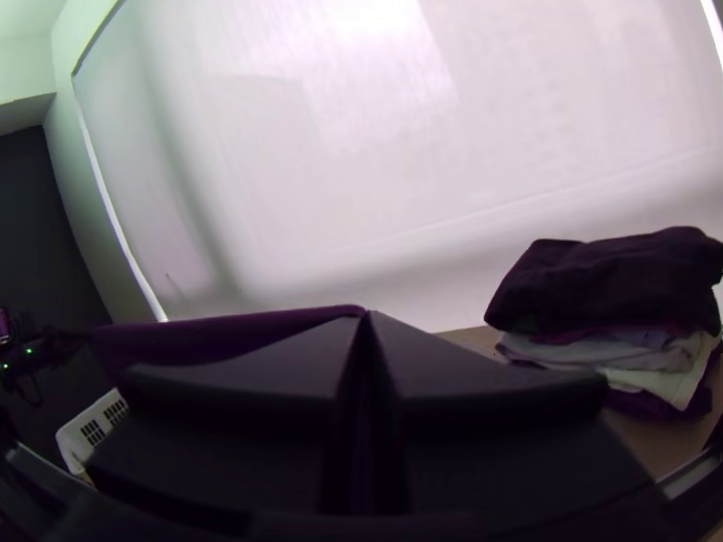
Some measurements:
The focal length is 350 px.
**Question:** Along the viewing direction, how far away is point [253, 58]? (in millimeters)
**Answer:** 637

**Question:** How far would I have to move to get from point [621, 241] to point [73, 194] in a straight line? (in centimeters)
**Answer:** 180.7

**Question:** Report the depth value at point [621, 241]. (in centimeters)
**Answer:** 35.7

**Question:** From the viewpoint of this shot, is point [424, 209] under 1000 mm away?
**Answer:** Yes.

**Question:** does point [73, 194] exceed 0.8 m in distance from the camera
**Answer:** Yes.

